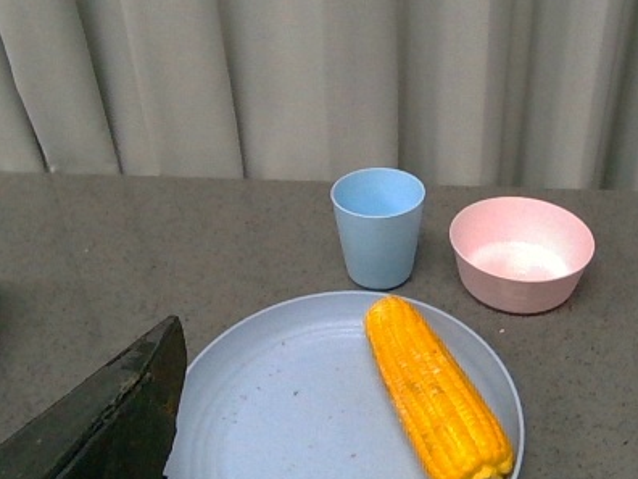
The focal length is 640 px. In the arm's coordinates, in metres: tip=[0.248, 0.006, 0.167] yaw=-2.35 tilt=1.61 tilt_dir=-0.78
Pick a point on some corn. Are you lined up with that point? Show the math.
Corn: at (461, 445)
Going straight down, the gripper lands: below the picture
Gap right in the picture ~ 0.026 m
Gap up in the picture ~ 0.173 m
Picture right, in the arm's axes = (cos(yaw), sin(yaw)) = (cos(-2.35), sin(-2.35)) = (-0.703, -0.711)
Picture up, in the arm's axes = (-sin(yaw), cos(yaw)) = (0.711, -0.703)
Move = gap right * picture right + gap up * picture up = 0.026 * (-0.703, -0.711) + 0.173 * (0.711, -0.703) = (0.105, -0.140) m
New position = tip + move = (0.248, 0.006) + (0.105, -0.140) = (0.353, -0.134) m
Distance to move = sqrt(0.105**2 + (-0.140)**2) = 0.175 m
Lined up (within 0.02 m)? 0.175 >= 0.02, so no
